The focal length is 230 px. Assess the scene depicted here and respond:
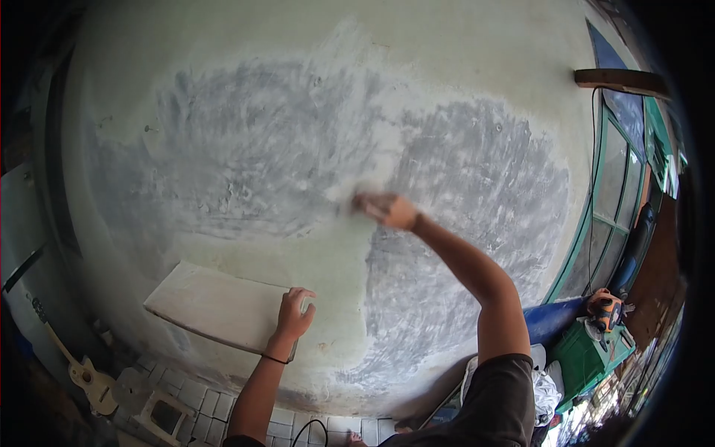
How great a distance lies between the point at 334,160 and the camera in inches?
19.22

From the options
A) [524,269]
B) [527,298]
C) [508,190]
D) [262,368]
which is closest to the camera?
[262,368]

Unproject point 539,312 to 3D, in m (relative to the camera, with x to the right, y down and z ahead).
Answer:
(0.842, 0.375, 0.662)

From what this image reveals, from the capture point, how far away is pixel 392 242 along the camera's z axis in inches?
22.31

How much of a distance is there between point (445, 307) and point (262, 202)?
0.626 m

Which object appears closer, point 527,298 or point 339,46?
point 339,46

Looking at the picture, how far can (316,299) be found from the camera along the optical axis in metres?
0.659

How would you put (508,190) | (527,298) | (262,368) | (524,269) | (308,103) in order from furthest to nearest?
(527,298)
(524,269)
(508,190)
(308,103)
(262,368)

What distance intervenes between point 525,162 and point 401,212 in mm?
384

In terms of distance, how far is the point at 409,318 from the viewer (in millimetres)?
674

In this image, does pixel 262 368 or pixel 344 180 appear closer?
pixel 262 368

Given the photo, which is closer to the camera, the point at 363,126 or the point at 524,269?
the point at 363,126

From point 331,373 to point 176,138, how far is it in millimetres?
1026

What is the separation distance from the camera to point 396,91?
1.367ft

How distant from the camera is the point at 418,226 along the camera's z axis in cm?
44.8

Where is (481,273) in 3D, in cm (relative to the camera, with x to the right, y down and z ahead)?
(22.6, 7.8, 32.4)

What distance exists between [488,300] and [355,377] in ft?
2.587

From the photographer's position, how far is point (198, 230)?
58.1cm

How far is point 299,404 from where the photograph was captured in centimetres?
101.1

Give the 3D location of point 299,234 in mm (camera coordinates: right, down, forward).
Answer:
(-112, 21, 569)

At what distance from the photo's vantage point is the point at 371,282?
623 millimetres

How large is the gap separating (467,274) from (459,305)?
0.376m

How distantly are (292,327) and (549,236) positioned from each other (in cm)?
81.0
